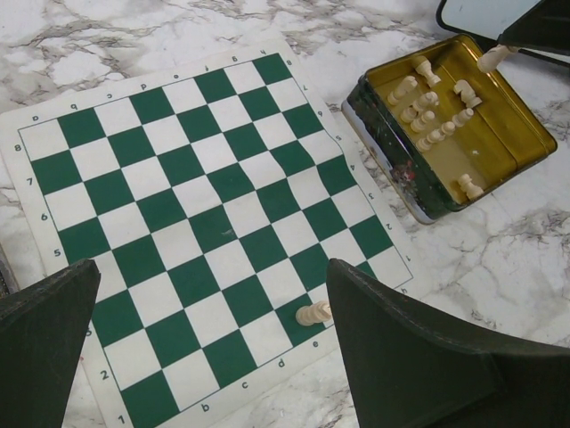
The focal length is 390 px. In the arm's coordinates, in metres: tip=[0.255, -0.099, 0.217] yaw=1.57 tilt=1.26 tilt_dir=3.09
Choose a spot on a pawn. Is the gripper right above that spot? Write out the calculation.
Pawn: at (419, 124)
Where the gripper would land: (179, 327)
Offset right in the image ≈ 0.263 m
Offset up in the image ≈ 0.227 m
Image right, in the arm's axes = (cos(yaw), sin(yaw)) = (cos(1.57), sin(1.57)) = (0.001, 1.000)
Image up, in the arm's axes = (-sin(yaw), cos(yaw)) = (-1.000, 0.001)
Move = offset right * image right + offset up * image up = 0.263 * (0.001, 1.000) + 0.227 * (-1.000, 0.001) = (-0.227, 0.263) m
New position = tip + move = (0.255, -0.099) + (-0.227, 0.263) = (0.028, 0.164) m
Distance to move = sqrt((-0.227)^2 + 0.263^2) = 0.347 m
Lined up (within 0.02 m)? 0.347 >= 0.02, so no
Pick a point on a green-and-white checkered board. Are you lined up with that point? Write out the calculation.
Green-and-white checkered board: at (185, 180)
Where the gripper would land: (179, 327)
Offset right in the image ≈ 0.000 m
Offset up in the image ≈ 0.139 m
Image right, in the arm's axes = (cos(yaw), sin(yaw)) = (cos(1.57), sin(1.57)) = (0.001, 1.000)
Image up, in the arm's axes = (-sin(yaw), cos(yaw)) = (-1.000, 0.001)
Move = offset right * image right + offset up * image up = 0.000 * (0.001, 1.000) + 0.139 * (-1.000, 0.001) = (-0.139, 0.000) m
New position = tip + move = (0.255, -0.099) + (-0.139, 0.000) = (0.116, -0.099) m
Distance to move = sqrt((-0.139)^2 + 0.000^2) = 0.139 m
Lined up (within 0.02 m)? 0.139 >= 0.02, so no
